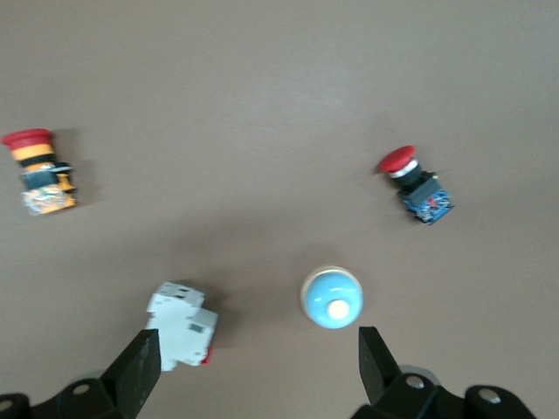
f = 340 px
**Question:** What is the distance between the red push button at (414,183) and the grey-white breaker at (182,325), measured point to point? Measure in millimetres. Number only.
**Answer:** 269

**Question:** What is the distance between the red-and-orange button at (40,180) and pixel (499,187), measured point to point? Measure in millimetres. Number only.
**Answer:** 465

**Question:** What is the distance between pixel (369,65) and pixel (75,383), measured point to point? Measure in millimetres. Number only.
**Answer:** 346

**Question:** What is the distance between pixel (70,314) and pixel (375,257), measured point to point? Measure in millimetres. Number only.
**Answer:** 335

